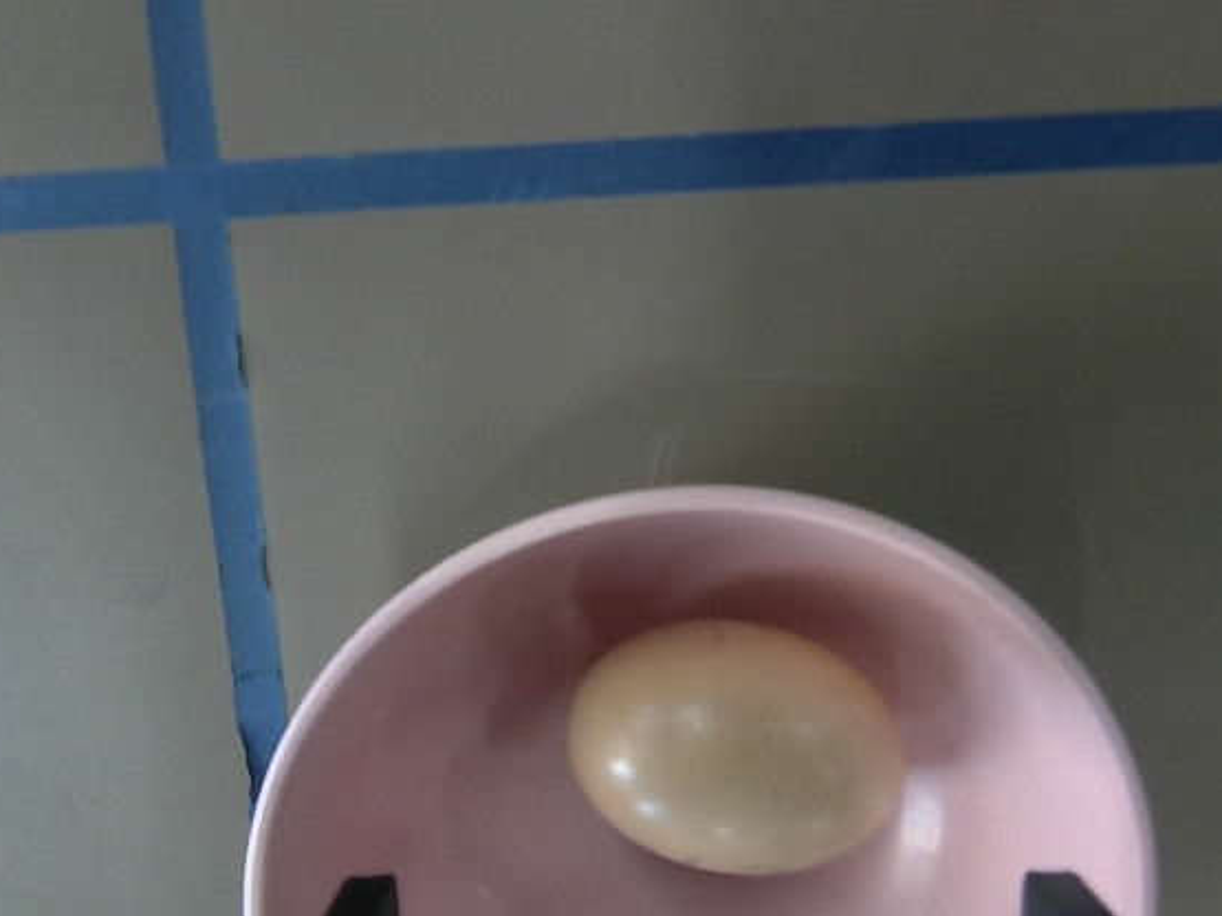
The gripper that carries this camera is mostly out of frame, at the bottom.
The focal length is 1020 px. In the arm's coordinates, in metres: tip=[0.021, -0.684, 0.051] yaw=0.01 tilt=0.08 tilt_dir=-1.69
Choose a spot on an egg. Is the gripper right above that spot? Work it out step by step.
Egg: at (734, 743)
Going straight down, the gripper lands at: (699, 863)
Offset right in the picture ≈ 0.005 m
Offset up in the picture ≈ 0.022 m
Picture right, in the arm's axes = (cos(yaw), sin(yaw)) = (cos(0.01), sin(0.01)) = (1.000, 0.010)
Picture up, in the arm's axes = (-sin(yaw), cos(yaw)) = (-0.010, 1.000)
Move = offset right × picture right + offset up × picture up = 0.005 × (1.000, 0.010) + 0.022 × (-0.010, 1.000) = (0.005, 0.022) m
New position = tip + move = (0.021, -0.684) + (0.005, 0.022) = (0.026, -0.662) m
Length of the move = √(0.005² + 0.022²) = 0.023 m
Lined up (within 0.02 m)? 0.023 ≥ 0.02, so no
